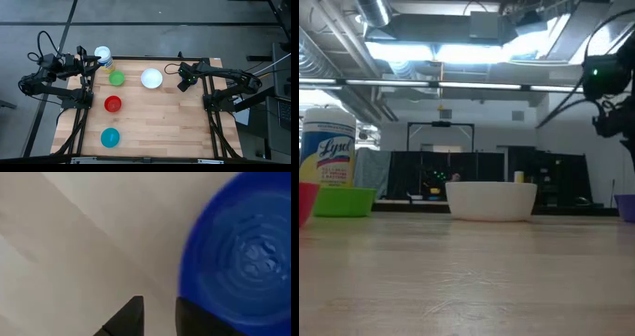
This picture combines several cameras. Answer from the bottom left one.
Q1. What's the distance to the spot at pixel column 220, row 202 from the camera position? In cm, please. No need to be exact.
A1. 15 cm or so.

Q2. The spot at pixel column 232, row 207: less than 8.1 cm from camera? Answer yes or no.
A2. no

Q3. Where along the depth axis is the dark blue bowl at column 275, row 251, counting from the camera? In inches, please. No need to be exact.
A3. It's roughly 6 in from the lens.

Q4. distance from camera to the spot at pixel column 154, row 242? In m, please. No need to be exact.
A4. That's 0.16 m.

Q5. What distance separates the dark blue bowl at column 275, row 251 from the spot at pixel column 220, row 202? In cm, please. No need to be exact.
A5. I'd say 5 cm.

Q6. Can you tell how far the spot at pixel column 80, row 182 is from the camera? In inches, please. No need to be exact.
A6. The spot at pixel column 80, row 182 sits about 6 in away.

